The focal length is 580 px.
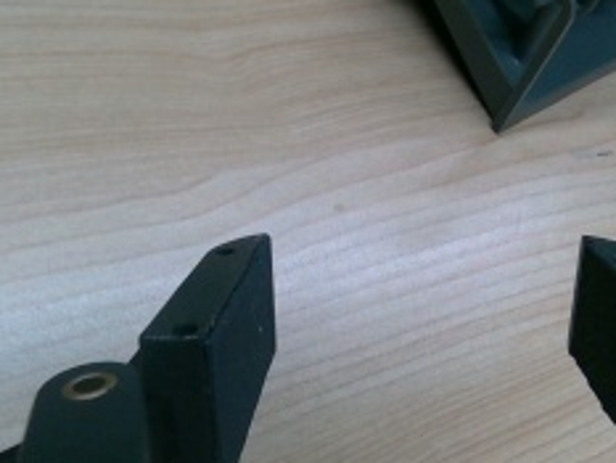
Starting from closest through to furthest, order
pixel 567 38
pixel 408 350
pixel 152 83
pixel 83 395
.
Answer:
pixel 83 395
pixel 408 350
pixel 152 83
pixel 567 38

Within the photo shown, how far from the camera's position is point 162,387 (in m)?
0.074

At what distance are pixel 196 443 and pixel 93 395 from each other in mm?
15

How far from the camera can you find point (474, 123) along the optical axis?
0.719ft

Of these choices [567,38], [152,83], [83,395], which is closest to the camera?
[83,395]

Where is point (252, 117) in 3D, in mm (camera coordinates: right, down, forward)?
(-18, -39, 201)

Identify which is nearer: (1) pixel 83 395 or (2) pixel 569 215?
(1) pixel 83 395

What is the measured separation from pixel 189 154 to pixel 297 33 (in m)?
0.071

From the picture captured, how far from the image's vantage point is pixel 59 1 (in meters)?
0.211

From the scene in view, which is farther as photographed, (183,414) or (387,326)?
(387,326)

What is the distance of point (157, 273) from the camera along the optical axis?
0.168 m

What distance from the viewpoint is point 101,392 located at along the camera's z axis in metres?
0.069

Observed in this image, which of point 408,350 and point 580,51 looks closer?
point 408,350

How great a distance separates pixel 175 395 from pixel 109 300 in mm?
96

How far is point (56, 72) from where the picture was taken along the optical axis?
0.643 ft

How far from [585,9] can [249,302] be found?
0.613 feet

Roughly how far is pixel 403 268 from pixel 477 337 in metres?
0.032

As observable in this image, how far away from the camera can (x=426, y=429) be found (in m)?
0.159

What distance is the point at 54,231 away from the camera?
0.169m

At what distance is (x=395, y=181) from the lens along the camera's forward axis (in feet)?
0.653

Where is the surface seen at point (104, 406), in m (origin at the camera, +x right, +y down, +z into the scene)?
(-0.022, 0.020, 0.066)

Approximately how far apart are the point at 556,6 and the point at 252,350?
0.154 m

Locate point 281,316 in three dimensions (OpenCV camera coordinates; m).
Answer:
(-0.007, 0.025, 0.168)
